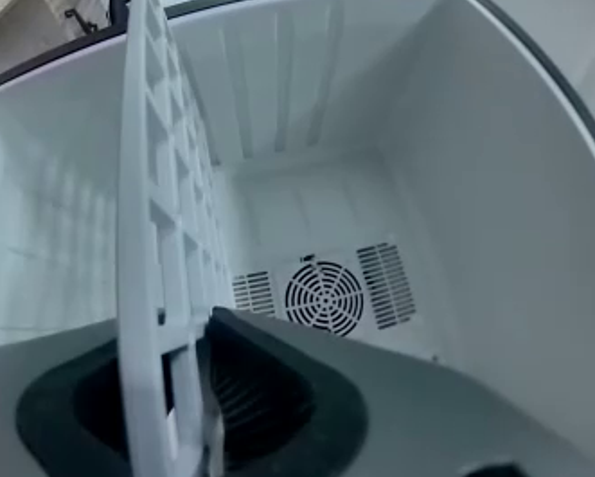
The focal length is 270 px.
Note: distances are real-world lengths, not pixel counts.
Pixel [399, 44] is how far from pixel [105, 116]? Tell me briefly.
Roughly 10 in.
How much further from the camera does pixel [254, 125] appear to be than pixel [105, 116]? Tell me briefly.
It's 4 in deeper.
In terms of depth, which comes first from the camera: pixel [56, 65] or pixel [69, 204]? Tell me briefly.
It looks like pixel [56, 65] is nearer.
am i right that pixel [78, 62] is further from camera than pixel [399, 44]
Nope.
